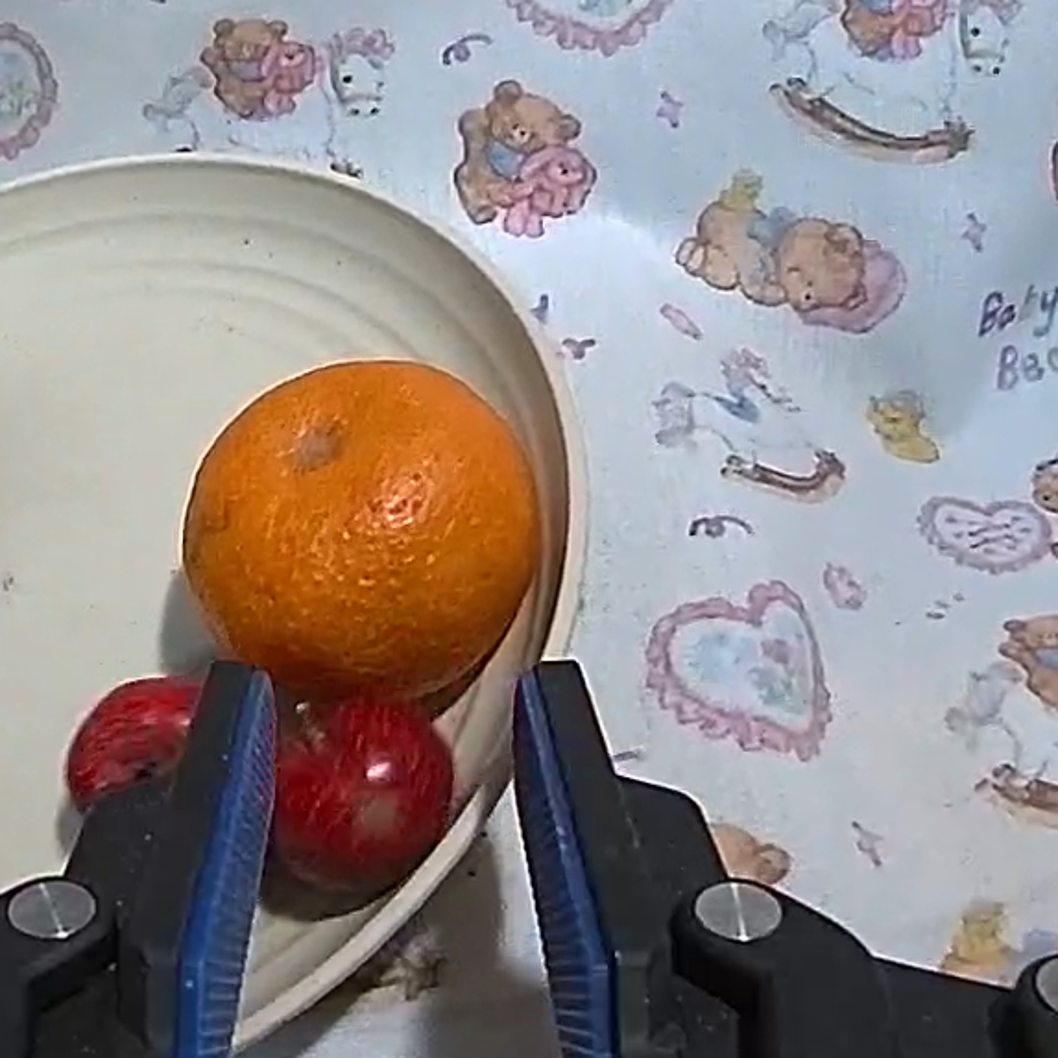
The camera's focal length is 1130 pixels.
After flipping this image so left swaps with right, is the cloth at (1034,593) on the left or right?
left
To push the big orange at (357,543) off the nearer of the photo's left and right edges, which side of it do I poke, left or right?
right
